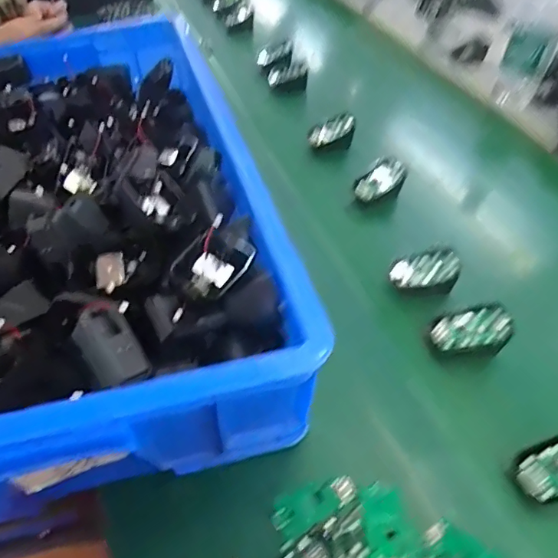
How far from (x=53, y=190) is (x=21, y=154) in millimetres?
83

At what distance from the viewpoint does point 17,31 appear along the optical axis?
2.859 ft

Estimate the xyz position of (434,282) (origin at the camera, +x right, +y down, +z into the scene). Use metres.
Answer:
(0.167, 0.003, 0.519)

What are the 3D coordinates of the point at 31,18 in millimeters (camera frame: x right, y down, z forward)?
(-475, -499, 852)

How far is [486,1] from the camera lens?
109.6 cm

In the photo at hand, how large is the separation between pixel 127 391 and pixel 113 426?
0.02 m

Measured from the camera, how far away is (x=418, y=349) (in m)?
0.51

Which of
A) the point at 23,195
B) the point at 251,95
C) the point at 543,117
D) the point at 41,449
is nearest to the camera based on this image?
the point at 41,449

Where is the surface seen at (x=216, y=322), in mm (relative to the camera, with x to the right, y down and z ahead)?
(-48, 33, 358)

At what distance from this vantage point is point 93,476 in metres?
0.38

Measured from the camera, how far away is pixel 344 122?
0.71 metres

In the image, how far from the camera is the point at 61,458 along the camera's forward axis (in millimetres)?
302

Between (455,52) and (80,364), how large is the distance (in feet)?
3.10

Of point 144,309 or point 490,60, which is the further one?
point 490,60

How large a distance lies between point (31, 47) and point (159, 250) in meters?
0.53

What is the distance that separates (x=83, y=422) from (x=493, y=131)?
33.48 inches

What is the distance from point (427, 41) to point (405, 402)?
0.82m

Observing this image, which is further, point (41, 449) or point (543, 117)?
point (543, 117)

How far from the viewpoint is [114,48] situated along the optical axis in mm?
721

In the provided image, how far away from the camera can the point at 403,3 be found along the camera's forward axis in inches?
45.36

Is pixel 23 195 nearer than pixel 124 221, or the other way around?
pixel 124 221

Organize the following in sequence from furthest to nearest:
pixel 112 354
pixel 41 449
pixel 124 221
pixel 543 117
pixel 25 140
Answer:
pixel 543 117, pixel 25 140, pixel 124 221, pixel 112 354, pixel 41 449

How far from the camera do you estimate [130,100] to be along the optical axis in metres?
0.69
